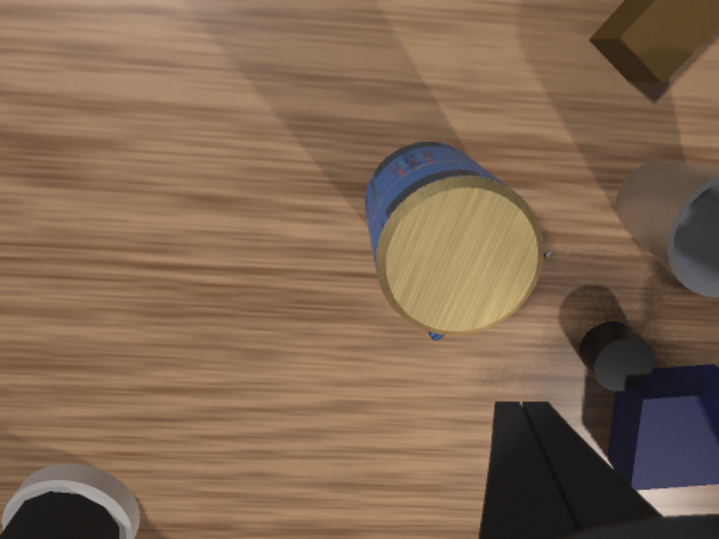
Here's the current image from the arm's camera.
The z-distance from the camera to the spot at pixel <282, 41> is 0.313 m.
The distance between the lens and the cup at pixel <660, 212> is 0.291 m.
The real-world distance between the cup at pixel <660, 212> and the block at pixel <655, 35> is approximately 0.088 m.
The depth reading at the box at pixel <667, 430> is 0.373 m.
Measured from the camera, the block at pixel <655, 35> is 0.283 m away.
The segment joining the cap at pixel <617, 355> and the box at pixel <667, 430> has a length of 0.063 m.
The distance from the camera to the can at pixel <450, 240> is 0.241 m.
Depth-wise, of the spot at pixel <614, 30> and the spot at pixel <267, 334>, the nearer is the spot at pixel <614, 30>.
